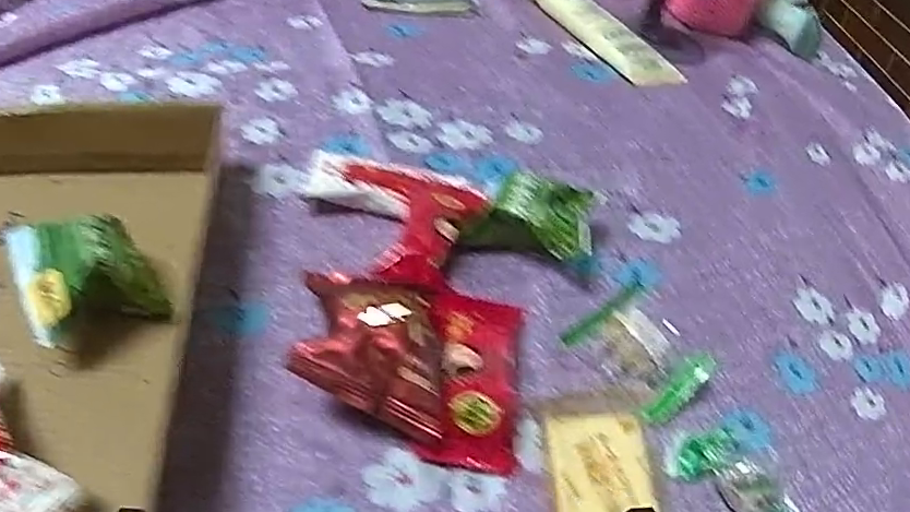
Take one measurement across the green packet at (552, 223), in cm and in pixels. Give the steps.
True span ≈ 4.5 cm
Edge pixels: (485, 208), (592, 233)
Apparent span = √((592 − 485)² + (233 − 208)²) = 110 px
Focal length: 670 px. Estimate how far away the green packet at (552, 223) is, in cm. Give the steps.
Distance from the camera = focal length × true span / apparent span = 670 × 4.5 / 110 = 27.4 cm
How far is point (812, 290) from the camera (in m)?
0.289
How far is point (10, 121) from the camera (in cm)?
27.6
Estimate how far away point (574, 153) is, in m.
0.342
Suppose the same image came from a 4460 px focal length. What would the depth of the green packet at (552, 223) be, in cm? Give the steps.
Distance from the camera = focal length × true span / apparent span = 4460 × 4.5 / 110 = 182.5 cm
